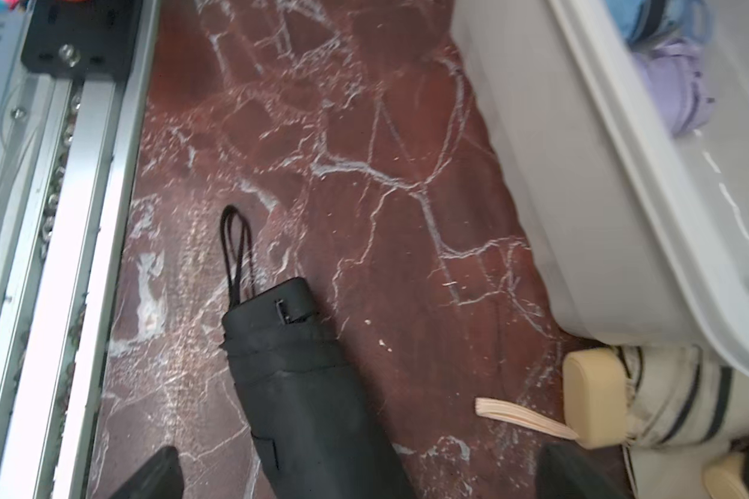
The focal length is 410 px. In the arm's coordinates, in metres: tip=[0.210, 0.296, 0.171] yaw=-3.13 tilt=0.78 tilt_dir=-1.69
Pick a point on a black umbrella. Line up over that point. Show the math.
Black umbrella: pixel (331, 461)
Spot straight below the gripper: (334, 414)
Offset right in the picture ≈ -0.001 m
Offset up in the picture ≈ -0.020 m
Picture right, in the arm's axes = (cos(yaw), sin(yaw)) = (cos(-3.13), sin(-3.13)) = (-1.000, -0.012)
Picture up, in the arm's axes = (-sin(yaw), cos(yaw)) = (0.012, -1.000)
Move = offset right × picture right + offset up × picture up = -0.001 × (-1.000, -0.012) + (-0.020) × (0.012, -1.000) = (0.001, 0.020) m
Goal = tip + move = (0.210, 0.296) + (0.001, 0.020) = (0.211, 0.316) m
Length of the move = √(0.001² + 0.020²) = 0.02002 m
Lined up before the move (within 0.02 m)? 0.02002 ≥ 0.02, so no
